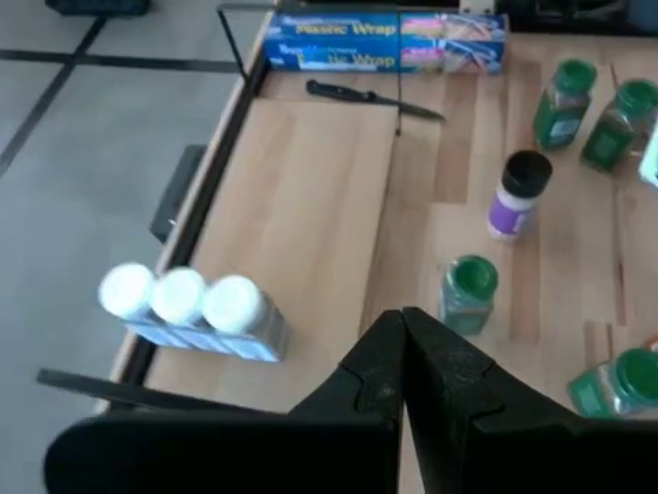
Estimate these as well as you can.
1. Rebuilding this photo as paper cutout layers, should the white-lidded jar seen at x=240, y=313 be placed behind the green-lidded jar seen at x=564, y=103?
No.
2. If the green-lidded jar seen at x=564, y=103 were mistakenly moved to exactly where the white-lidded jar seen at x=240, y=313 is, would it shift to the left or right?
Left.
3. If this photo were printed on thin paper and held up to a light, would the green-lidded jar seen at x=564, y=103 look to the left or right of the white round lid seen at x=128, y=280 when seen from the back?
Left.
4. Suppose the white round lid seen at x=128, y=280 got nudged directly toward the white-lidded jar seen at x=240, y=313. Would it move to the left or right in the image?
Right.
5. With only the camera's flash lighting them and equally reflective surfaces, which should I tell someone will look brighter, the white-lidded jar seen at x=240, y=313 or the green-lidded jar seen at x=564, y=103?
The white-lidded jar.
6. Were the photo printed and hung upside down on a wall, which of the green-lidded jar seen at x=564, y=103 or the white round lid seen at x=128, y=280 would be seen nearer the ceiling?
The white round lid.
